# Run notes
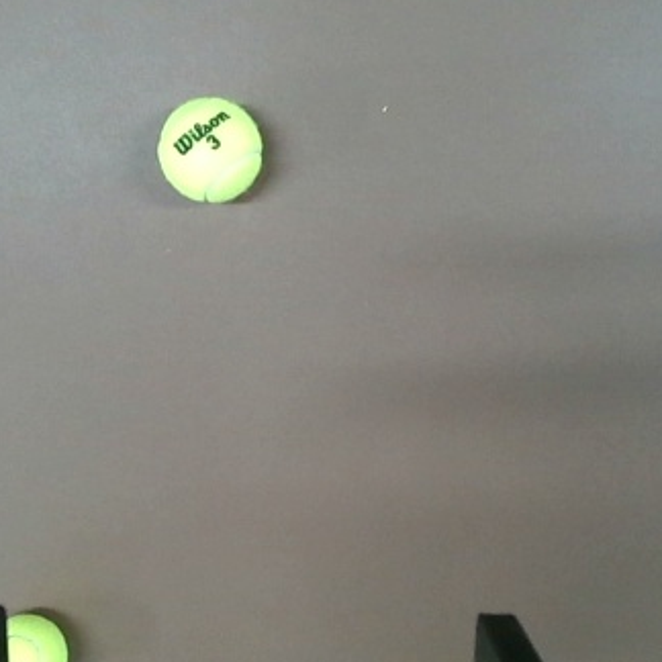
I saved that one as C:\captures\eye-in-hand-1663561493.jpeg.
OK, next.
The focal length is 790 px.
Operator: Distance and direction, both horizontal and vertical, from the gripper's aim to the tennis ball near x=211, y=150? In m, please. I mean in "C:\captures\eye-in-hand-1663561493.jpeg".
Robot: The alignment correction needed for the tennis ball near x=211, y=150 in the tool frame is 0.042 m left and 0.164 m up.
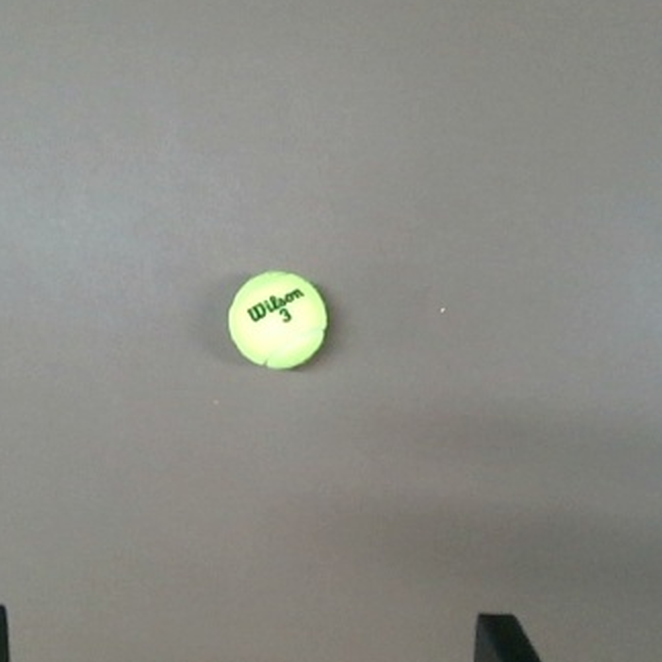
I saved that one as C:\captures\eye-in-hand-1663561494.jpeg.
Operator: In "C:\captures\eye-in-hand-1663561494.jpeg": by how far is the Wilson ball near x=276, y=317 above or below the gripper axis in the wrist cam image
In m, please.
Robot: The gripper's vertical error to the Wilson ball near x=276, y=317, expressed in its own frame, is 0.057 m up.
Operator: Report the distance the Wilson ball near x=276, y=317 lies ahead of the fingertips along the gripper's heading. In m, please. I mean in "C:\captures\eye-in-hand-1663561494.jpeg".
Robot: The forward distance from the fingertips along the tool axis to the Wilson ball near x=276, y=317 is 0.378 m.
